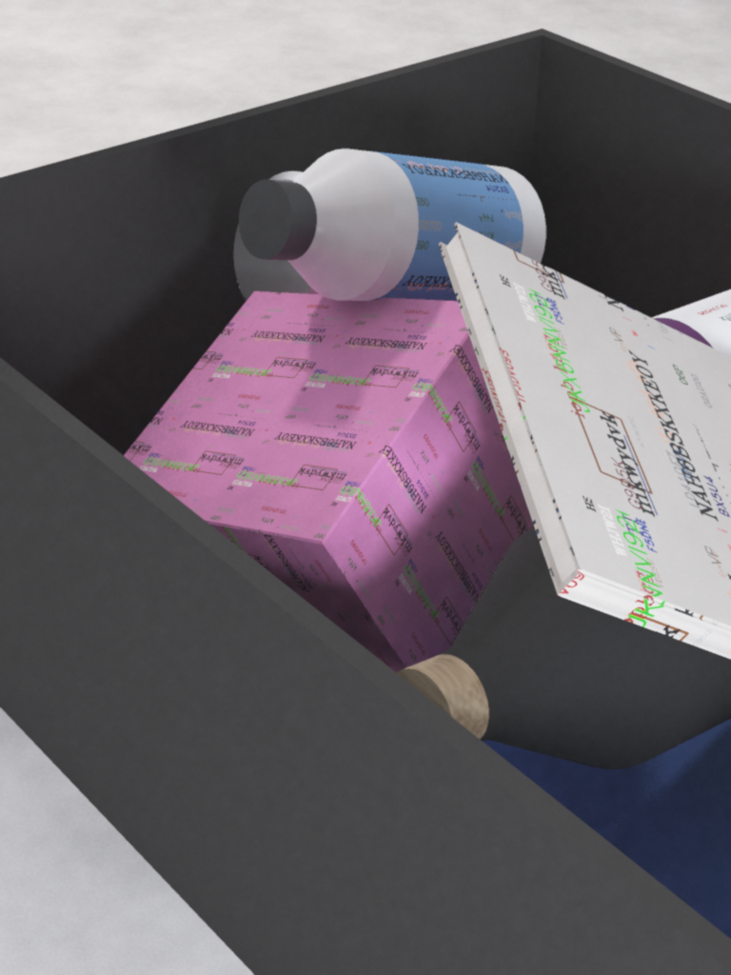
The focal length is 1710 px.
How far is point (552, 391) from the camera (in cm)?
49.6
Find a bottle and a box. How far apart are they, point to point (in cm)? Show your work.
Bottle: pixel (386, 222), depth ≈ 65.4 cm
Box: pixel (348, 462), depth ≈ 61.8 cm
Gap across the image ≈ 9.4 cm
Depth gap = 65.4 − 61.8 = 3.6 cm
Total distance = √(gap across the image² + depth gap²) = √(9.4² + 3.6²) = 10.1 cm
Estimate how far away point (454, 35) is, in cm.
137.1
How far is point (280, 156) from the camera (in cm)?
80.1
